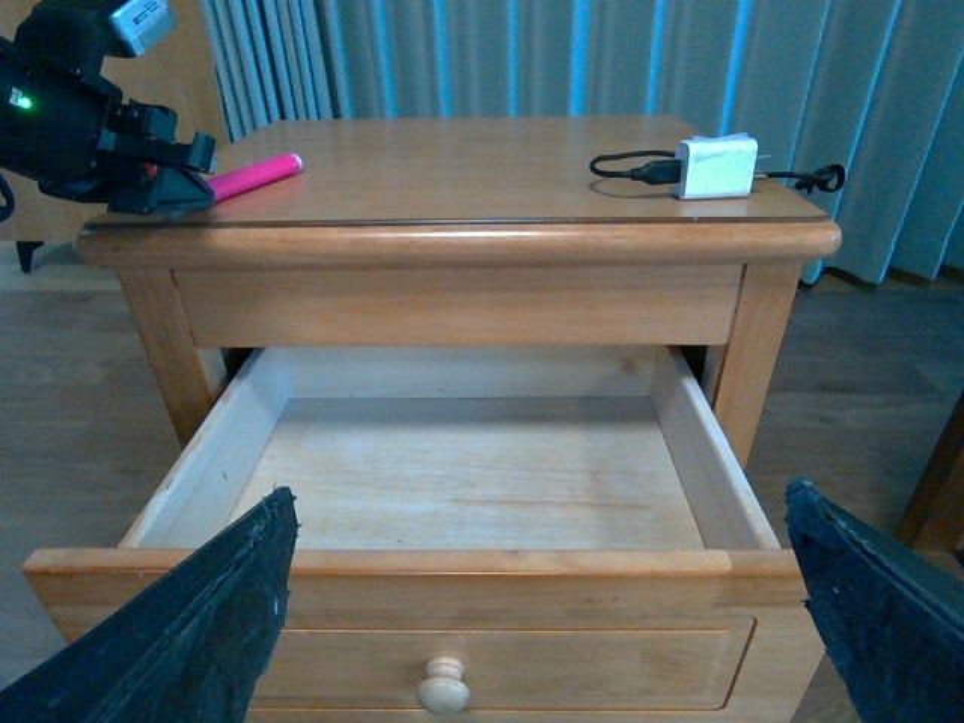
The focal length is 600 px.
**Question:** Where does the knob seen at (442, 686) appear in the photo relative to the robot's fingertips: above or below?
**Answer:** below

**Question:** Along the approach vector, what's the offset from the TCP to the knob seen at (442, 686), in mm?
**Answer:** 92 millimeters

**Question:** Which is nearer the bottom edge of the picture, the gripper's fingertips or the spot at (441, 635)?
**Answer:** the spot at (441, 635)

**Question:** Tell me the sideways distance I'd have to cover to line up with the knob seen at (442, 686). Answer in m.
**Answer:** left: 0.028 meters

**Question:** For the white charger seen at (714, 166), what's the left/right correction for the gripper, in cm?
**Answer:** right: 14.2 centimeters

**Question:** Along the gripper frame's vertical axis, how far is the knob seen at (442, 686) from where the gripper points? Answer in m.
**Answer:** down: 0.200 meters

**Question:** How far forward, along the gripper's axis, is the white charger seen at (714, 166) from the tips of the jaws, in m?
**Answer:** 0.328 meters

